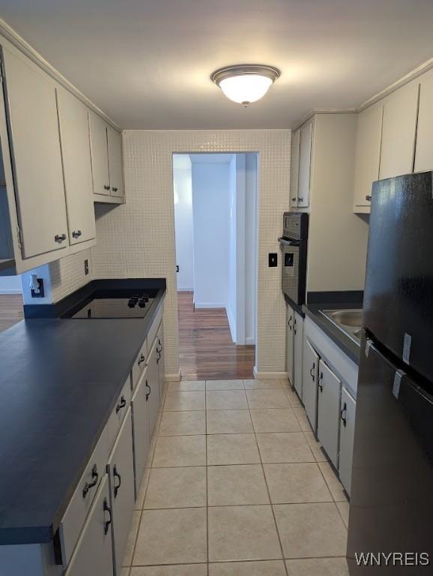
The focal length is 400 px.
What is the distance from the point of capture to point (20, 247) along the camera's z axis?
1.51 meters

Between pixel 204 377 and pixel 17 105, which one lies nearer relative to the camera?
pixel 17 105

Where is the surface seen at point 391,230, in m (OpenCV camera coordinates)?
(0.56, -0.18, 1.29)

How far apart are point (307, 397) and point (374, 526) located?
158 centimetres

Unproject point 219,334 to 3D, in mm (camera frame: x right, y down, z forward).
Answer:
(34, 606, 5262)

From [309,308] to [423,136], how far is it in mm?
1386

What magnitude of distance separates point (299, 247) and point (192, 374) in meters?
1.74

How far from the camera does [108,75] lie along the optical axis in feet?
6.40

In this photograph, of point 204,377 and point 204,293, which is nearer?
point 204,377

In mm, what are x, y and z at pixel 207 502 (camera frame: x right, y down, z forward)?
(-49, 1216, 2268)

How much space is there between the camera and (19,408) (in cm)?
148

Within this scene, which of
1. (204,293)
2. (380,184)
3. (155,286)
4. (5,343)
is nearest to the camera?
(380,184)

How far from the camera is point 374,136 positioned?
8.17 feet

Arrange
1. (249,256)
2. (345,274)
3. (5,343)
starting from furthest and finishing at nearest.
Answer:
1. (249,256)
2. (345,274)
3. (5,343)

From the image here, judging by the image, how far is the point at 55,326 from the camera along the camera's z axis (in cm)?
245

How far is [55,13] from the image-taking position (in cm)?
133

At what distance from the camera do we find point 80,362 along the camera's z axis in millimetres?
1908

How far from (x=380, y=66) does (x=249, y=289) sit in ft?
10.3

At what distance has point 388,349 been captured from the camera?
133 cm

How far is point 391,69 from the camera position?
1917mm

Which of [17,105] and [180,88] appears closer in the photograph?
[17,105]

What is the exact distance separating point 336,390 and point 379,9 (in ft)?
5.91

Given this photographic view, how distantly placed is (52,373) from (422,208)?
159cm
